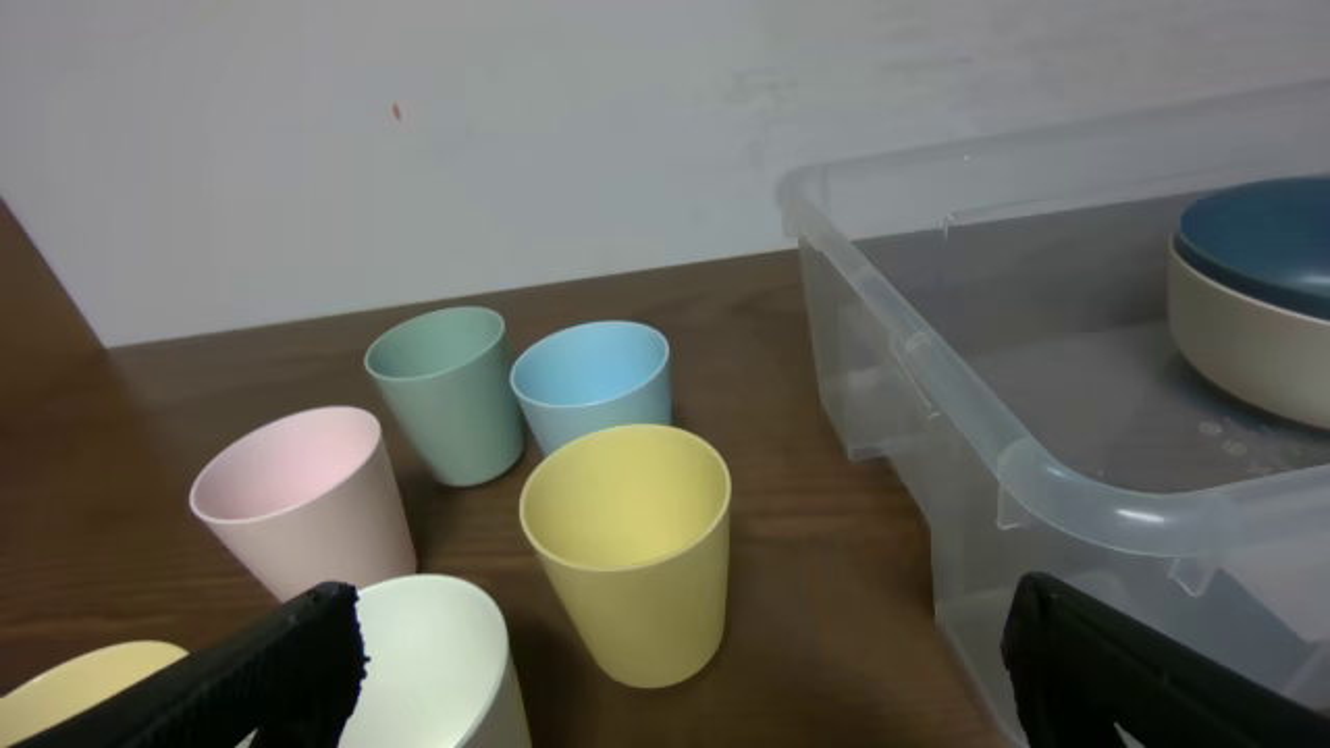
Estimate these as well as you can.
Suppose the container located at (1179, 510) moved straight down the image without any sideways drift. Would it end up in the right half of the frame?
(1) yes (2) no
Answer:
1
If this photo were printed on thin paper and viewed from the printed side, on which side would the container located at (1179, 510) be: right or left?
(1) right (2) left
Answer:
1
